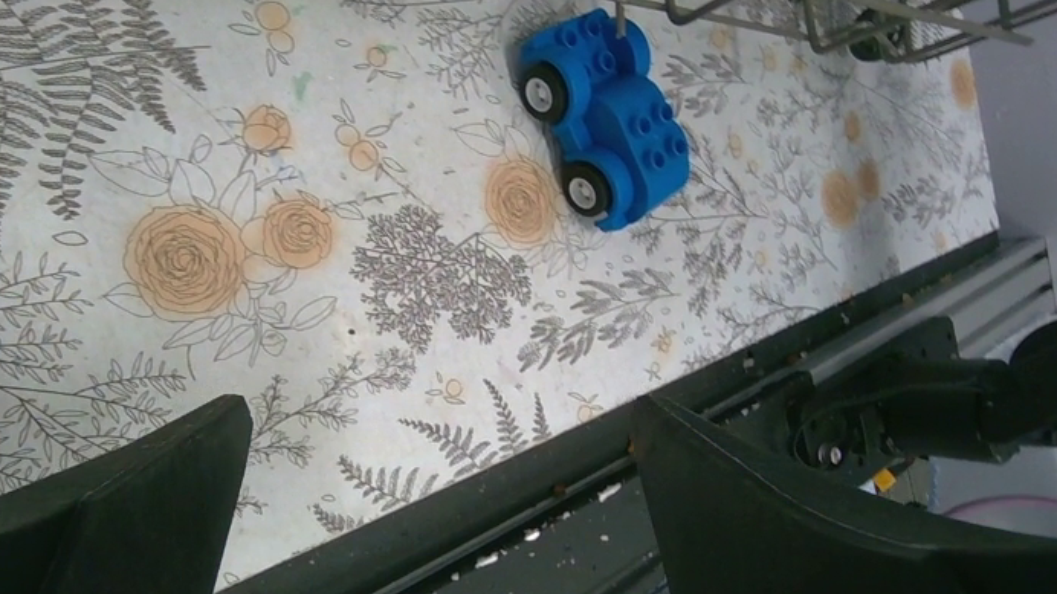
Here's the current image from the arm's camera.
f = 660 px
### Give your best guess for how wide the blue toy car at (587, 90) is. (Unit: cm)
It measures about 5.1cm.

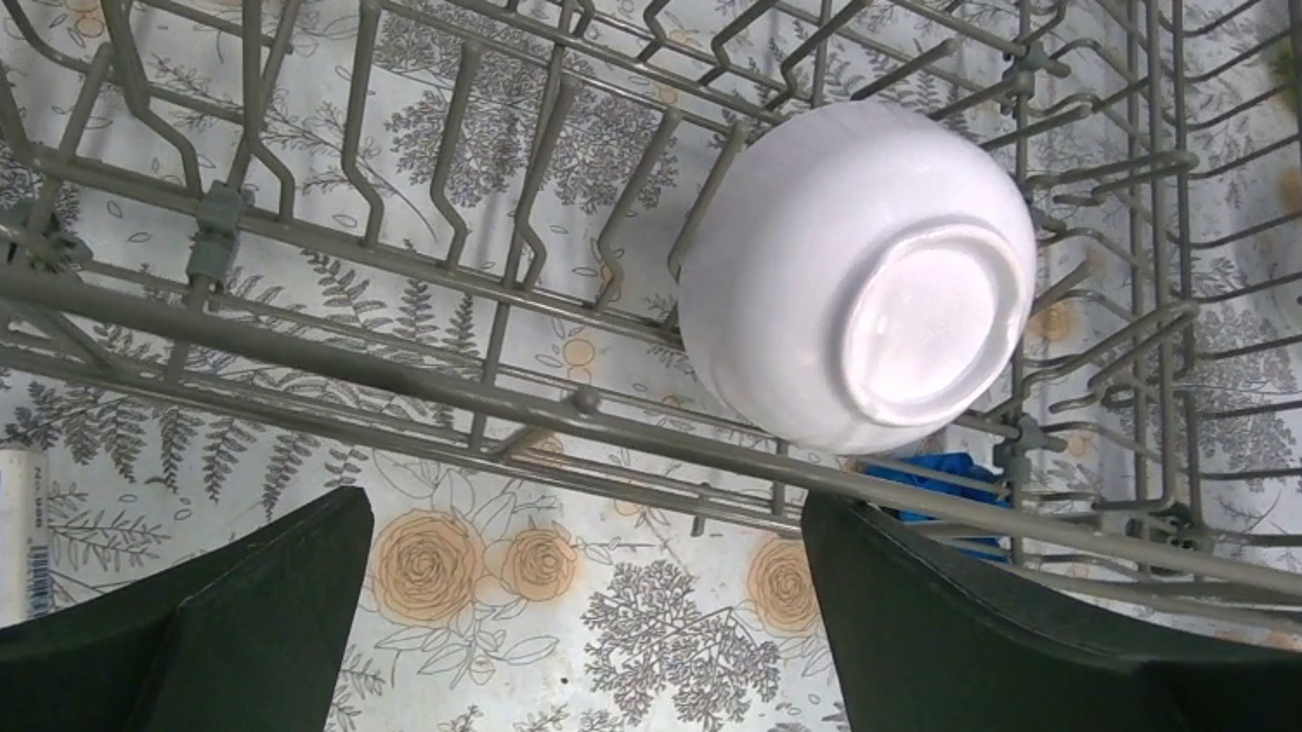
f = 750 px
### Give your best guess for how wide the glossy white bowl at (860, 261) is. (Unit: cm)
It measures about 9.5cm.

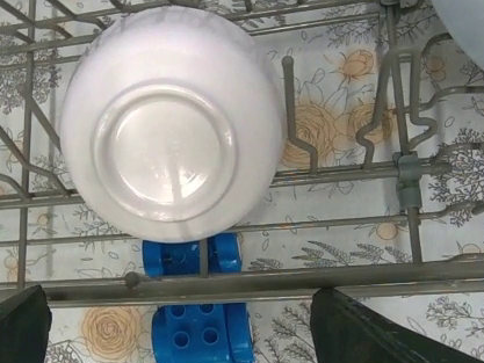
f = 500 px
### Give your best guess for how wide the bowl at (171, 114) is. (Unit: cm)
It measures about 9.6cm.

